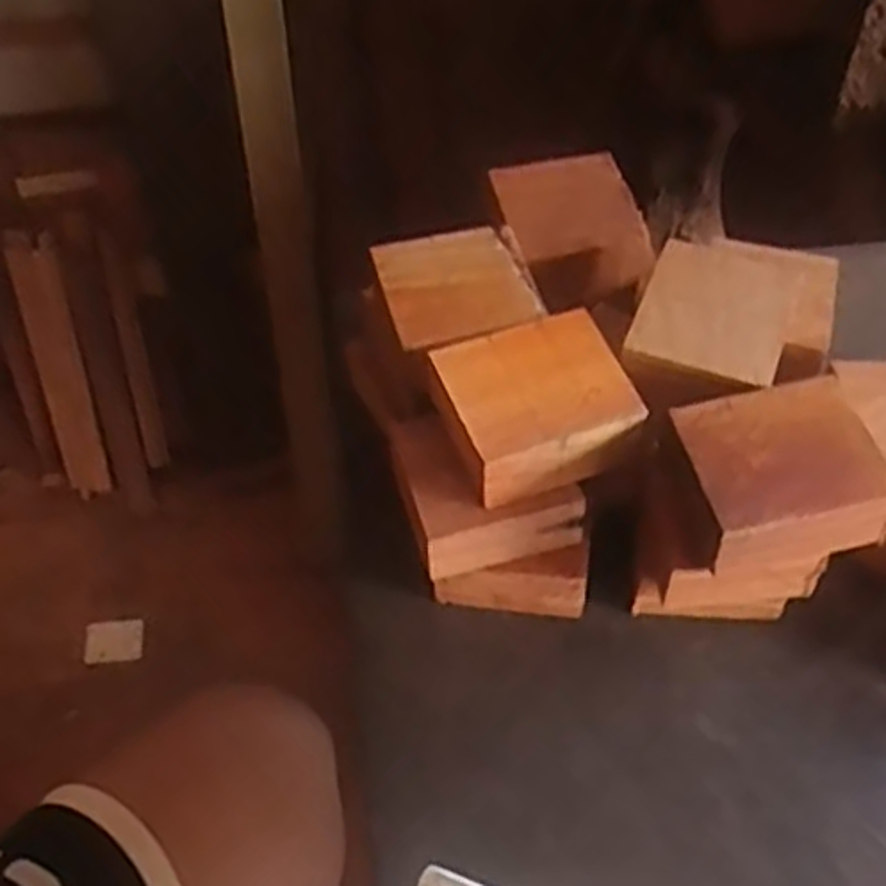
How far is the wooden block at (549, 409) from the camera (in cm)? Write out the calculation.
Endpoints: (449, 436), (629, 378)
Actual span ≈ 6.8 cm
Apparent span = √((629 - 449)² + (436 - 378)²) = 189 px
Focal length ≈ 1060 px
Depth = focal length × actual span / apparent span = 1060 × 6.8 / 189 = 38.1 cm
